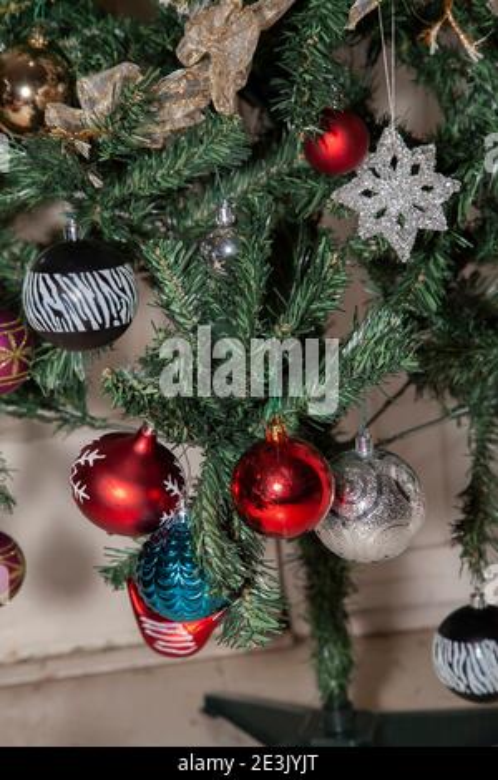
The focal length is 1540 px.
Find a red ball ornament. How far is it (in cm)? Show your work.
Pixel: (126, 482)
Edge pixels: (72, 473), (181, 490)
Apparent size = sqrt((181 - 72)^2 + (490 - 473)^2) = 110 px
Real size ≈ 6.9 cm
Depth = focal length * real size / apparent size = 1540 * 6.9 / 110 = 96.6 cm
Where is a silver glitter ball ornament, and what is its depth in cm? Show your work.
Pixel: (372, 505)
Edge pixels: (362, 561), (380, 450)
Apparent size = sqrt((380 - 362)^2 + (561 - 450)^2) = 112 px
Real size ≈ 7.2 cm
Depth = focal length * real size / apparent size = 1540 * 7.2 / 112 = 99.0 cm
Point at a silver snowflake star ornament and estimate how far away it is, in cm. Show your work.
Pixel: (399, 193)
Edge pixels: (395, 130), (400, 259)
Apparent size = sqrt((400 - 395)^2 + (259 - 130)^2) = 129 px
Real size ≈ 8.2 cm
Depth = focal length * real size / apparent size = 1540 * 8.2 / 129 = 97.9 cm
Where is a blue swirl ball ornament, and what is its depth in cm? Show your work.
Pixel: (175, 575)
Edge pixels: (160, 528), (190, 619)
Apparent size = sqrt((190 - 160)^2 + (619 - 528)^2) = 96 px
Real size ≈ 6.0 cm
Depth = focal length * real size / apparent size = 1540 * 6.0 / 96 = 96.2 cm
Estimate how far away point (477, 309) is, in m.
1.106
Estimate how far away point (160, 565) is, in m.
0.968
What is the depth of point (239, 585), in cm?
94.0
